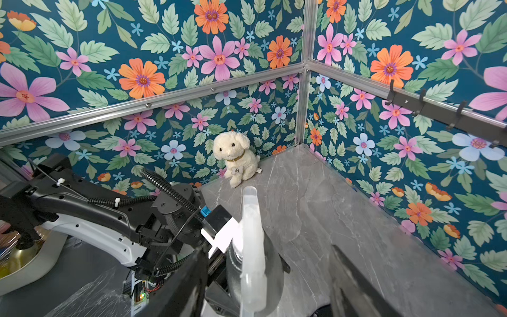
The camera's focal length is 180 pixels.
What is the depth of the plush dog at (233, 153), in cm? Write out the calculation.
Actual span ≈ 22.5 cm
Edges: (221, 133), (249, 178)
Span in the image = sqrt((249 - 221)^2 + (178 - 133)^2) = 53 px
Distance from the camera = focal length * actual span / span in the image = 180 * 22.5 / 53 = 76.4 cm
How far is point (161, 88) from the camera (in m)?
0.579
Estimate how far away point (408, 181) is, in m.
0.576
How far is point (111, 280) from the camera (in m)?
0.549
